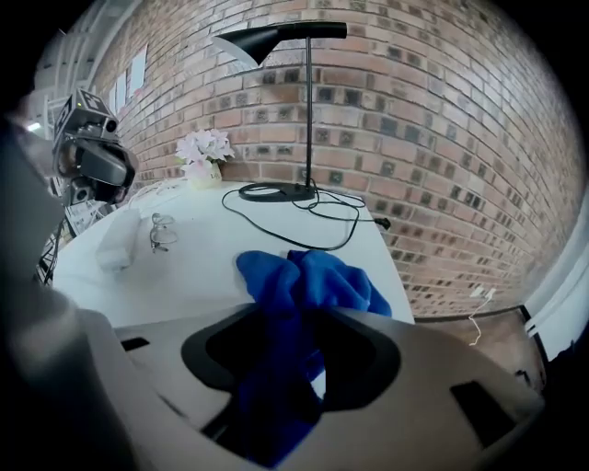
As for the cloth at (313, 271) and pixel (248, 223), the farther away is pixel (248, 223).
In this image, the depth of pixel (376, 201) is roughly 41.7 cm.
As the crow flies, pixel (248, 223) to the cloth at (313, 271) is 17.6 cm.
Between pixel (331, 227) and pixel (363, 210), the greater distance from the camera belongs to pixel (363, 210).
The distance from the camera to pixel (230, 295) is 13.0 cm.
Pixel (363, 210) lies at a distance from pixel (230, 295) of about 34.1 cm.
